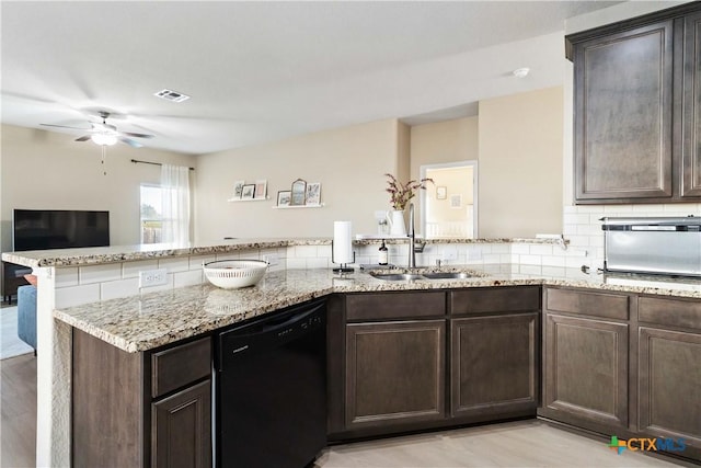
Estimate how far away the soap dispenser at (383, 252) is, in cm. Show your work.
Opposite edges: (383, 239), (383, 265)
Actual size ≈ 18.2 cm
Apparent size = 265 - 239 = 26 px
Focal length ≈ 340 px
Distance = focal length * actual size / apparent size = 340 * 18.2 / 26 = 238.0 cm
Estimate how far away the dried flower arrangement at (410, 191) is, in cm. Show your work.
Opposite edges: (386, 182), (434, 182)
Actual size ≈ 38.6 cm
Apparent size = 434 - 386 = 48 px
Distance = focal length * actual size / apparent size = 340 * 38.6 / 48 = 273.4 cm
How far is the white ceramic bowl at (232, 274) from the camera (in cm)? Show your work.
Opposite edges: (202, 270), (268, 267)
Actual size ≈ 32.2 cm
Apparent size = sqrt((268 - 202)^2 + (270 - 267)^2) = 66 px
Distance = focal length * actual size / apparent size = 340 * 32.2 / 66 = 165.9 cm
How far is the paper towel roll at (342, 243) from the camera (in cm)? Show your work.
Opposite edges: (342, 220), (342, 265)
Actual size ≈ 28.7 cm
Apparent size = 265 - 220 = 45 px
Distance = focal length * actual size / apparent size = 340 * 28.7 / 45 = 216.8 cm
